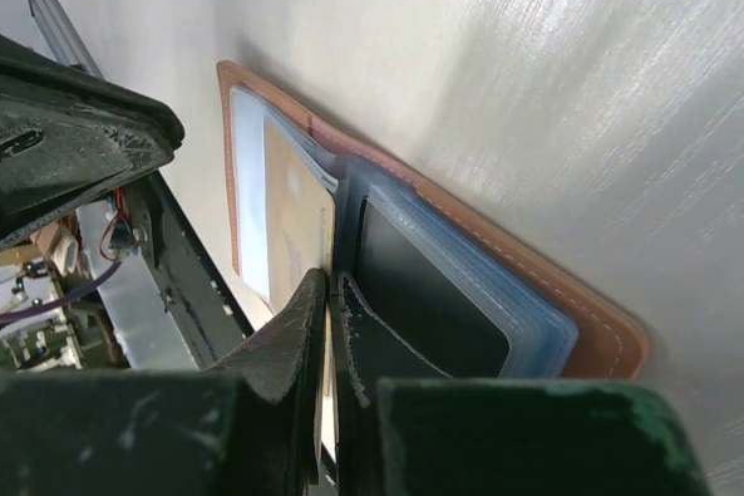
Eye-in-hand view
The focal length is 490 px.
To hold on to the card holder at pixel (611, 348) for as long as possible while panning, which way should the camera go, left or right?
right
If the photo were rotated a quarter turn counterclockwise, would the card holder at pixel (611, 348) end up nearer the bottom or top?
top
